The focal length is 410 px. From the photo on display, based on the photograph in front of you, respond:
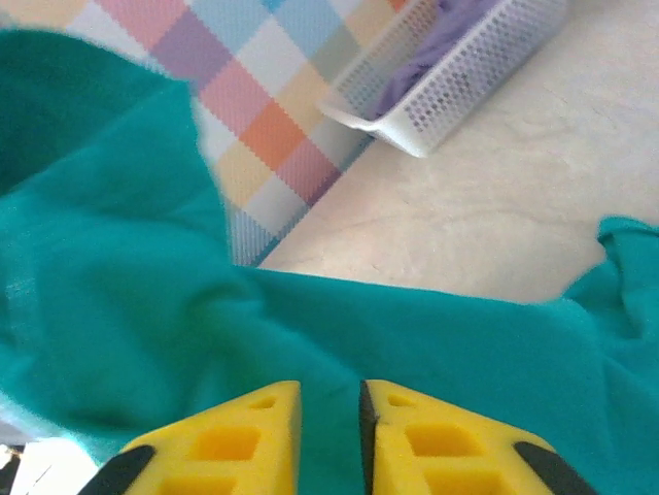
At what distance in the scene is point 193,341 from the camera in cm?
12.6

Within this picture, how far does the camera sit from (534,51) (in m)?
0.545

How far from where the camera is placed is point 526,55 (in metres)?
0.541

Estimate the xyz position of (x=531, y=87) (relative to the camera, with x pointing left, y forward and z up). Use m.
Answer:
(-0.265, 0.512, 0.206)

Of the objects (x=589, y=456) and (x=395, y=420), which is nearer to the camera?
(x=395, y=420)

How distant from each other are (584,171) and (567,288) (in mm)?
131

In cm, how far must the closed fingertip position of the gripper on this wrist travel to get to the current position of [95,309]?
7.3

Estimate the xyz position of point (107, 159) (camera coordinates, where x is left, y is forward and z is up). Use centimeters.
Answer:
(6.8, 12.5, 2.8)

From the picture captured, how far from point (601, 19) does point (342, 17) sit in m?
0.370

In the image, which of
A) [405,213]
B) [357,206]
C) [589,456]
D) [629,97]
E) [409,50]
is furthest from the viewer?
[409,50]

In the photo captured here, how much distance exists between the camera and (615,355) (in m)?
0.253

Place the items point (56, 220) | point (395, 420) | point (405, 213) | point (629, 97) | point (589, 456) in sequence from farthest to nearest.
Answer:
1. point (405, 213)
2. point (629, 97)
3. point (589, 456)
4. point (56, 220)
5. point (395, 420)

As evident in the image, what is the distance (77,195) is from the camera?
0.398ft

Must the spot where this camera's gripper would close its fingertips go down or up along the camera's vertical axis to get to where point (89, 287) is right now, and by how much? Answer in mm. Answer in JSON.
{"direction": "up", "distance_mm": 24}

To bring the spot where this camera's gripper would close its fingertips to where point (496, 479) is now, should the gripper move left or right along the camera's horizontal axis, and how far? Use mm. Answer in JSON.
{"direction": "right", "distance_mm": 23}

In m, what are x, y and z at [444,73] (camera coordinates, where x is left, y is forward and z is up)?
(-0.145, 0.487, 0.212)

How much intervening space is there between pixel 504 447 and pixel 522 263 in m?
0.353

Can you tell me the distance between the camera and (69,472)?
0.725 meters

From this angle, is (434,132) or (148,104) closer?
(148,104)

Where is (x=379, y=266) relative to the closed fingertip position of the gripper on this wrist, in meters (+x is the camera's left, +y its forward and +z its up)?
(-0.067, 0.412, 0.013)

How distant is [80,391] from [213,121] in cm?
59.7

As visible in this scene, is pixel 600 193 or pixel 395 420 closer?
pixel 395 420

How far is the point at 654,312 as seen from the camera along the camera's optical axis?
0.844 ft

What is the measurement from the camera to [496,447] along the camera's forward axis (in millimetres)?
61

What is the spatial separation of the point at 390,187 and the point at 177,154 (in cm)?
47.8

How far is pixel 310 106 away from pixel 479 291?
455 mm

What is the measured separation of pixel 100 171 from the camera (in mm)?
124
